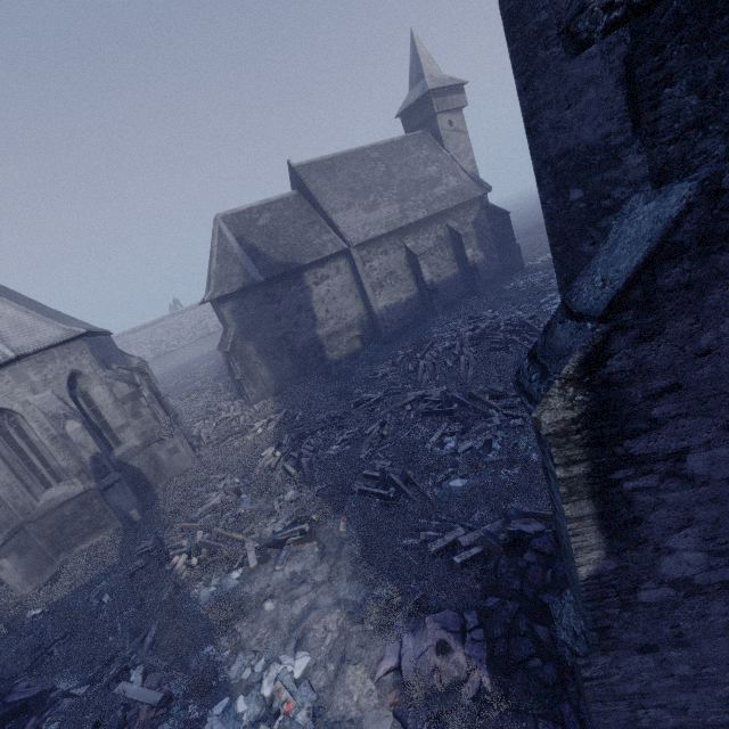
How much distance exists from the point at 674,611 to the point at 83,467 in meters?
16.9

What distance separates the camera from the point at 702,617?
3.23 meters

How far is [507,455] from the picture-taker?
31.2ft

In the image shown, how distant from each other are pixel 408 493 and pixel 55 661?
940 centimetres

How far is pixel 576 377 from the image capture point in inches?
102

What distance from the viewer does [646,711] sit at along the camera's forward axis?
3.73 metres

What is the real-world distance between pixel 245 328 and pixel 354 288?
7577 millimetres

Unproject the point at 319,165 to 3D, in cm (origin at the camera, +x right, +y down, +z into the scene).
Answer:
(-315, -1390, 2548)

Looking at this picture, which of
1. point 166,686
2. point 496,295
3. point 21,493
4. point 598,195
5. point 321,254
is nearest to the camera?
point 598,195

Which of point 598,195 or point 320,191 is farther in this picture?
point 320,191

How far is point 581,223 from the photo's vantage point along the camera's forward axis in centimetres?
519

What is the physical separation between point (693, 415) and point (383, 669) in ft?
20.8

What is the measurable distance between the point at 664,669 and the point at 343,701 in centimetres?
487

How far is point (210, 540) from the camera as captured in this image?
1091cm

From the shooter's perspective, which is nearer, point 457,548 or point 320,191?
point 457,548

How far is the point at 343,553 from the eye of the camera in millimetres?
8977

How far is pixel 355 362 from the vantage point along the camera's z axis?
2355 centimetres

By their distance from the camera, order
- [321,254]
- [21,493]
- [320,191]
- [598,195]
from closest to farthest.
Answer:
[598,195] < [21,493] < [321,254] < [320,191]

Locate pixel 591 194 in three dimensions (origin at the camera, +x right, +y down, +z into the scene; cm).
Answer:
(307, -230, 492)

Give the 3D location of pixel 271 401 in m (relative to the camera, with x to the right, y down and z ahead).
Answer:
(-5.57, 2.22, 21.88)

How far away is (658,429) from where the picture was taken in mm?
2654

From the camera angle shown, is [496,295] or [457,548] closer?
[457,548]

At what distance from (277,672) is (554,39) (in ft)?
35.6
